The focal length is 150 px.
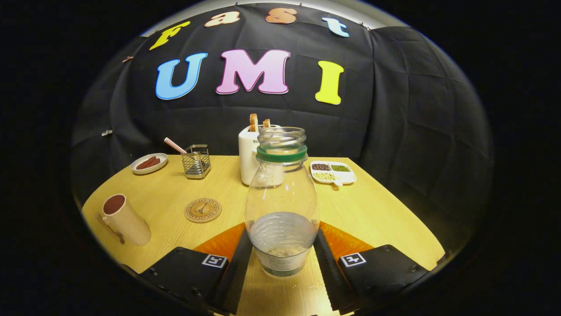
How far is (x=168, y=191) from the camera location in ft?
1.05

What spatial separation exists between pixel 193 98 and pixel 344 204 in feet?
2.70

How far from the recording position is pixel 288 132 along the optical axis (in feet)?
0.29

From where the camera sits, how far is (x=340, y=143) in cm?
80.7

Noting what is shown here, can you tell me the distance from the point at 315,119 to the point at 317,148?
0.606 feet

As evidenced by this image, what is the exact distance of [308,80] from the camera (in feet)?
2.14

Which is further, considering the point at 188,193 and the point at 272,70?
the point at 272,70

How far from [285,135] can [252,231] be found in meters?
0.08

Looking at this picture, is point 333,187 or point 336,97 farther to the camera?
point 336,97

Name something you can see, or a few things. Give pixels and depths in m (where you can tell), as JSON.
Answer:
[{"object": "white toaster", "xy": [248, 157], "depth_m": 0.362}, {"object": "round cork coaster", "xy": [203, 210], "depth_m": 0.258}, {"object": "wire holder", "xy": [196, 161]}, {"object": "cream cup", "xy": [124, 220]}, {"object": "clear plastic bottle", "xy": [282, 192]}, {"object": "wooden table", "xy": [378, 215], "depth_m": 0.276}]

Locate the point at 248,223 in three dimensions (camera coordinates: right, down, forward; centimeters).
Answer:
(-2.4, 5.6, 9.9)

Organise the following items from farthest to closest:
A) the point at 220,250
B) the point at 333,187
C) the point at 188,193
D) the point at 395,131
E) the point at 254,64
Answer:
1. the point at 395,131
2. the point at 254,64
3. the point at 333,187
4. the point at 188,193
5. the point at 220,250

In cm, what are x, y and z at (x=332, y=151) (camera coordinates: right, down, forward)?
(30.2, -4.5, 81.8)

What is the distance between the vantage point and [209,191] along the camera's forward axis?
0.34 metres

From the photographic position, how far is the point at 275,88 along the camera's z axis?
644 mm

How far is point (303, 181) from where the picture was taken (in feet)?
0.31

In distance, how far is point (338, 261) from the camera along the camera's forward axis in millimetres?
62

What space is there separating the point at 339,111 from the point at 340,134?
15.1 cm
